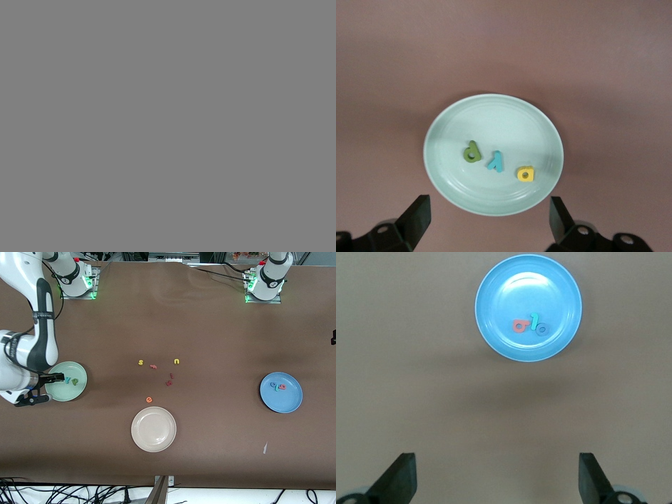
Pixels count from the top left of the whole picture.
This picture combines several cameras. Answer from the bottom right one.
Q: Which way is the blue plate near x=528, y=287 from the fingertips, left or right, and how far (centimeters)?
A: Right 3.3 centimeters
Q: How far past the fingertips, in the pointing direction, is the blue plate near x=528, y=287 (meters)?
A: 0.371 meters
